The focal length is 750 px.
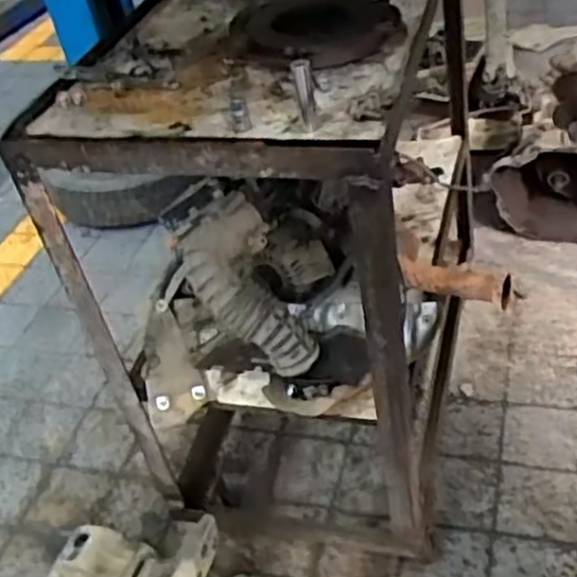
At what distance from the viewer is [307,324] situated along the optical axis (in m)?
1.134

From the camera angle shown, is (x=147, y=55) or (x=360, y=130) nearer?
(x=360, y=130)

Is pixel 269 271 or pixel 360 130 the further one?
pixel 269 271

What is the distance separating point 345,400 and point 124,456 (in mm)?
732

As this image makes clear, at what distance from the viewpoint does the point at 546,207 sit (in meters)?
1.925

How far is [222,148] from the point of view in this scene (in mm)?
837

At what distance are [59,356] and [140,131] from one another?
1178mm

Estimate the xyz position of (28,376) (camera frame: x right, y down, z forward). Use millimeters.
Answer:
(-637, 217, 1899)

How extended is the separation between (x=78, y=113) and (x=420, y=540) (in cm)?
84.5

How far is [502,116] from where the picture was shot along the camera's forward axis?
92.38 inches

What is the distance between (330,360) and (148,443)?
0.384 metres

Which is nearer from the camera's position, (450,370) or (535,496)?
(535,496)

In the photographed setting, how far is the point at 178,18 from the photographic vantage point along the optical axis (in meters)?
1.190

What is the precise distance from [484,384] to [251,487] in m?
0.550

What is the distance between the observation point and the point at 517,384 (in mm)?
1612

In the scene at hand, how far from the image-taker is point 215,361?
45.65 inches

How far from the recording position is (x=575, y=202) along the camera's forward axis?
186.9 centimetres

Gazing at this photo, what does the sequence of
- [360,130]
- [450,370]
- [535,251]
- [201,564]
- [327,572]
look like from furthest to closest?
[535,251], [450,370], [327,572], [201,564], [360,130]

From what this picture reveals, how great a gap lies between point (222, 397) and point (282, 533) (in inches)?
13.69

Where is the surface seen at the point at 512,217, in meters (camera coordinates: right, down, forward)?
(0.573, -0.183, 1.874)

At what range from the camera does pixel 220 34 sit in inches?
44.16

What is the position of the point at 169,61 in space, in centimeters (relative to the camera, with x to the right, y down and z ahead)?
(-16.7, -32.1, 106.2)

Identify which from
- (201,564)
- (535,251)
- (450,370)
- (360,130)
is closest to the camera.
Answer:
(360,130)
